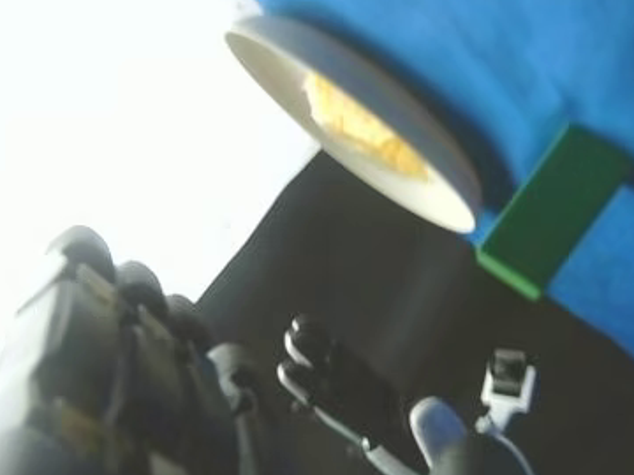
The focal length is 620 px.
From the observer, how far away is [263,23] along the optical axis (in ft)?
1.038

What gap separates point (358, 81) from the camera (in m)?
0.291

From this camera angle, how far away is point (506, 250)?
0.201 meters

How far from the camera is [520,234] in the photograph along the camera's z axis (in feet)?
0.658
